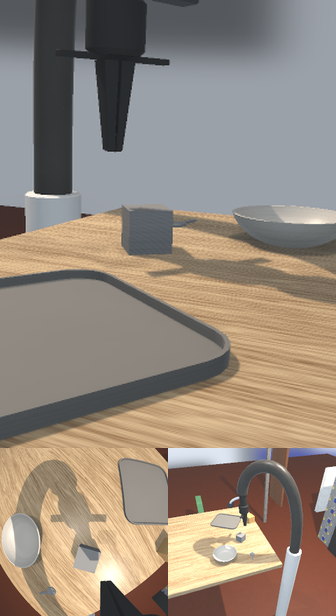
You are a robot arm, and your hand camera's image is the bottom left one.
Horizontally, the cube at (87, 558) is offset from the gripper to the left.
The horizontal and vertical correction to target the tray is 131 millimeters right and 196 millimeters up.
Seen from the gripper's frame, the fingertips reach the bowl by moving 216 millimeters left, 64 millimeters up and 98 millimeters forward.
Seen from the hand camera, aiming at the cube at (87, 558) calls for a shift up.
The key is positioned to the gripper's left.
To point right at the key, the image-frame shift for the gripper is down.
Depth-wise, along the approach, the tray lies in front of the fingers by 89 millimeters.
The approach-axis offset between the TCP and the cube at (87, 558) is 57 millimeters.
